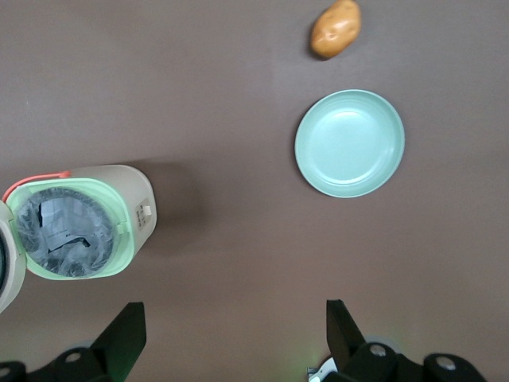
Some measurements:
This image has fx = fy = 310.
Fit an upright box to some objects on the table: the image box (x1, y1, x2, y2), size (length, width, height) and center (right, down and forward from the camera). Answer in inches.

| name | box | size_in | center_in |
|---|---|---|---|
| light blue plate | [295, 90, 405, 197] | [7.7, 7.7, 0.7] | [7.0, -3.4, 22.6] |

